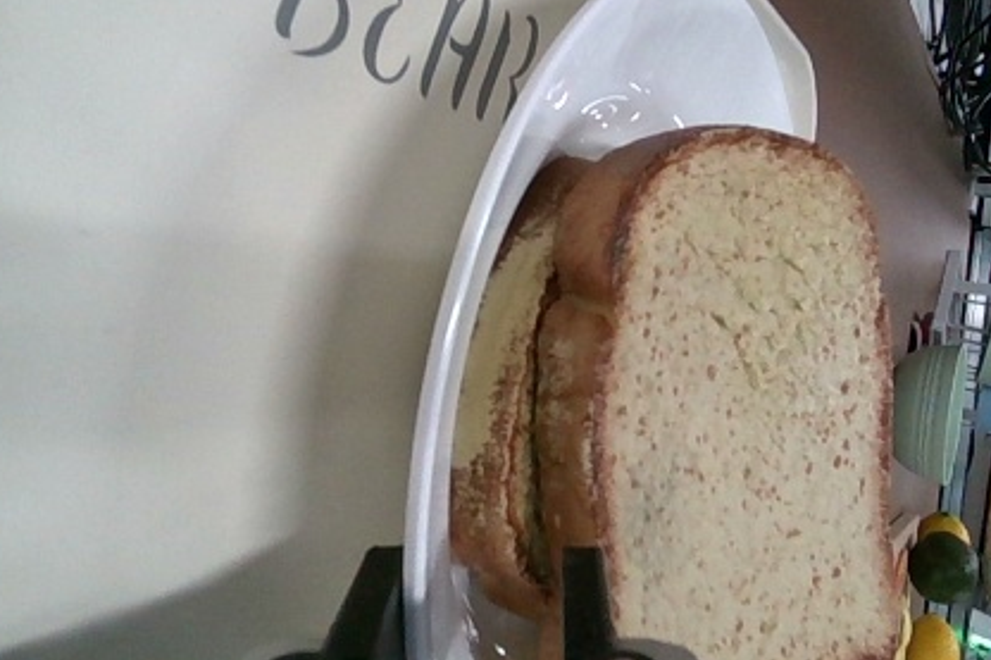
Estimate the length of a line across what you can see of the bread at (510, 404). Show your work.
Real size ≈ 8.5 cm
Endpoints: (494, 601), (528, 190)
Size in the image = √((528 - 494)² + (601 - 190)²) = 412 px
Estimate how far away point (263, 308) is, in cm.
15.6
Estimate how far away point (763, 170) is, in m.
0.21
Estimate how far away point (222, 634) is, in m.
0.15
